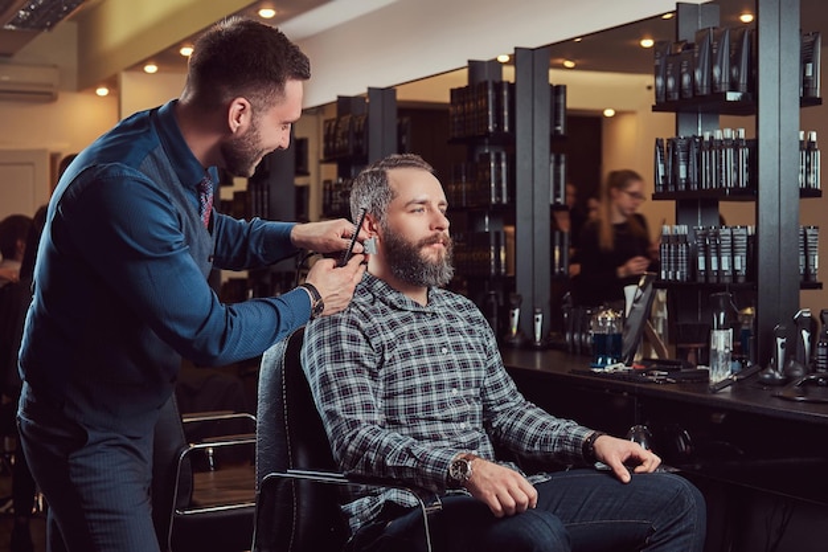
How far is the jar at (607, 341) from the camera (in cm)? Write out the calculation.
Opposite edges: (606, 306), (606, 367)
Actual size ≈ 21.6 cm
Apparent size = 367 - 306 = 61 px
Focal length ≈ 1170 px
Distance from the camera = focal length · actual size / apparent size = 1170 · 21.6 / 61 = 414.3 cm
